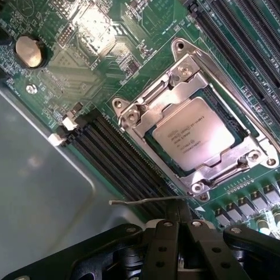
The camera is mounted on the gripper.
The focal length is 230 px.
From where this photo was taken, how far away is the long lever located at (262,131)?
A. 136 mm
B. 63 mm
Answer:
A.
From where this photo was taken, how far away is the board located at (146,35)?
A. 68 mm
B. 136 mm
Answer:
B.
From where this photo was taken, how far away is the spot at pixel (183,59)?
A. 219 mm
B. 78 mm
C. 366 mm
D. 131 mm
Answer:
D.
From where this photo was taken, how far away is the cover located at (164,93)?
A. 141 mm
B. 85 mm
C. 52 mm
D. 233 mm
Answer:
A.
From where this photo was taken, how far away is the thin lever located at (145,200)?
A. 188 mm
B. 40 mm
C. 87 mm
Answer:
A.
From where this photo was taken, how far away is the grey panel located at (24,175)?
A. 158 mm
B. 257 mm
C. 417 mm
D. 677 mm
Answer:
A.
